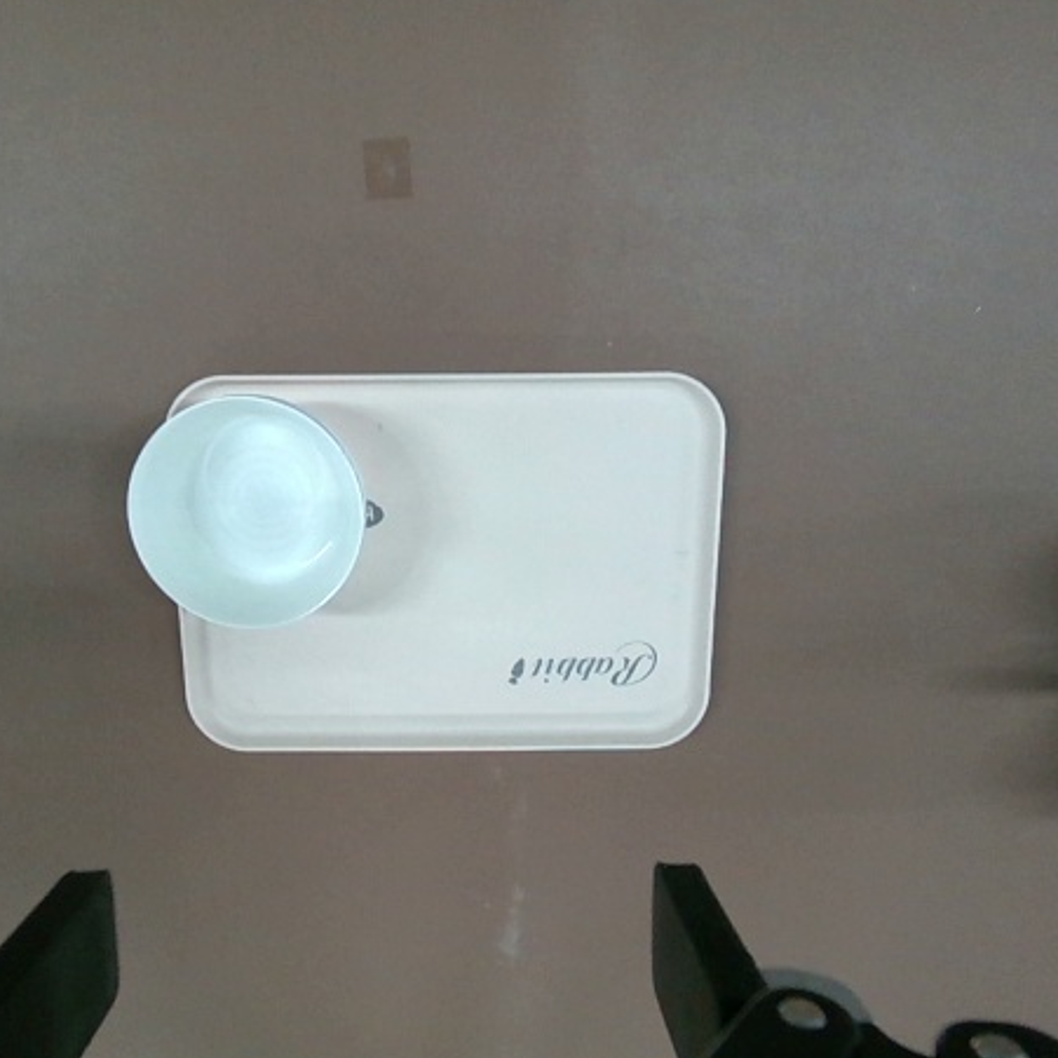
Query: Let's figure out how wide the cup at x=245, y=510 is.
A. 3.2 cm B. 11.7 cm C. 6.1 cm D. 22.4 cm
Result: B.
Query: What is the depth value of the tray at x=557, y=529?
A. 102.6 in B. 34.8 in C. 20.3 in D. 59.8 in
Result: C.
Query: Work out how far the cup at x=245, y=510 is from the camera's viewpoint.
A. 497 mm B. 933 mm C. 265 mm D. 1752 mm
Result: A.
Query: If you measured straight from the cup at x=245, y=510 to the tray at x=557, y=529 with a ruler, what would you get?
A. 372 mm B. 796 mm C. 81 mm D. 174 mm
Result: D.
